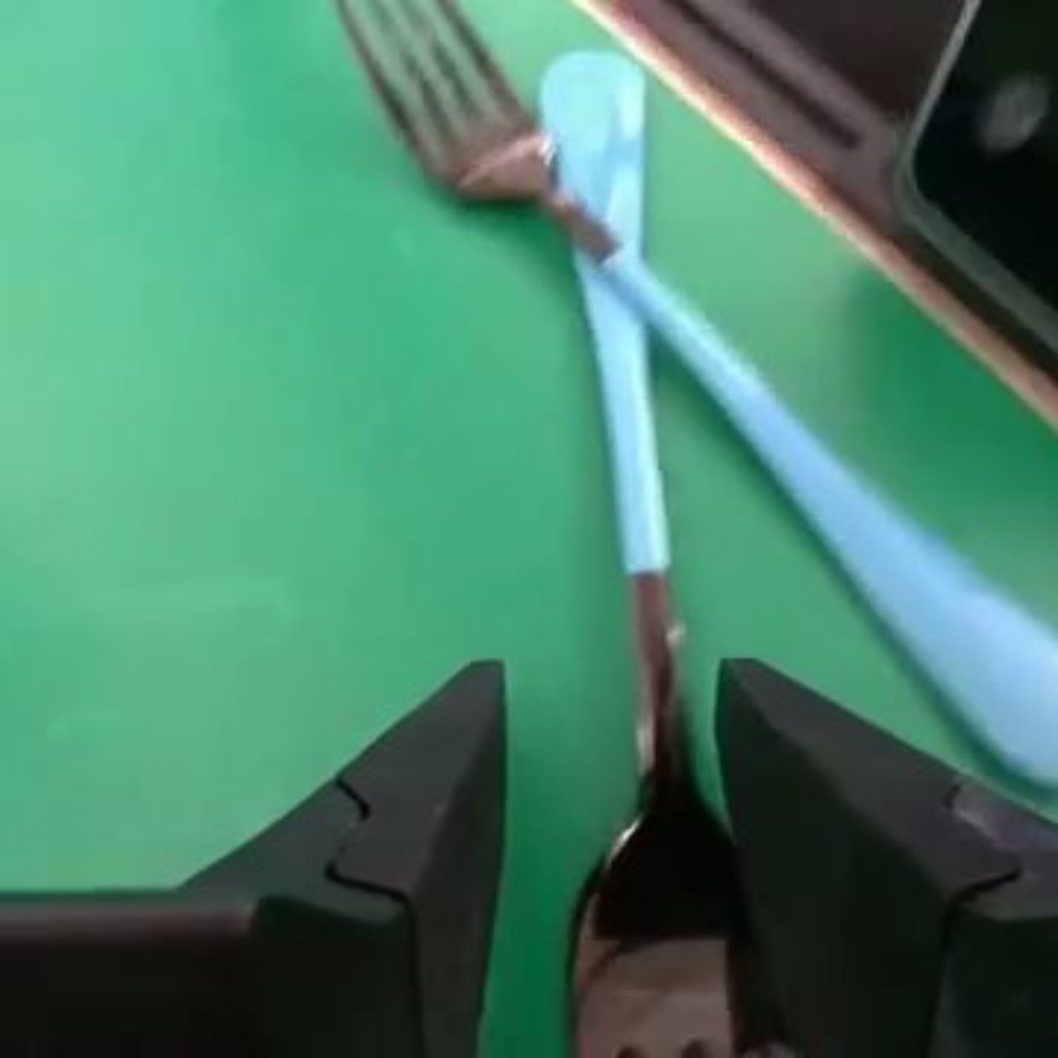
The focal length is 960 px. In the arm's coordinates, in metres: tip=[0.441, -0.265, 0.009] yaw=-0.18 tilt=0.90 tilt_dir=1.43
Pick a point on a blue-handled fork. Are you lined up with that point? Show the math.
Blue-handled fork: pixel (612, 412)
Going straight down, the gripper lands at: (614, 704)
Error right in the picture ≈ 0.001 m
Error up in the picture ≈ 0.038 m
Picture right, in the arm's axes = (cos(yaw), sin(yaw)) = (cos(-0.18), sin(-0.18)) = (0.984, -0.179)
Picture up, in the arm's axes = (-sin(yaw), cos(yaw)) = (0.179, 0.984)
Move = error right × picture right + error up × picture up = 0.001 × (0.984, -0.179) + 0.038 × (0.179, 0.984) = (0.008, 0.037) m
New position = tip + move = (0.441, -0.265) + (0.008, 0.037) = (0.449, -0.228) m
Length of the move = √(0.008² + 0.037²) = 0.038 m
Lined up (within 0.02 m)? 0.038 ≥ 0.02, so no
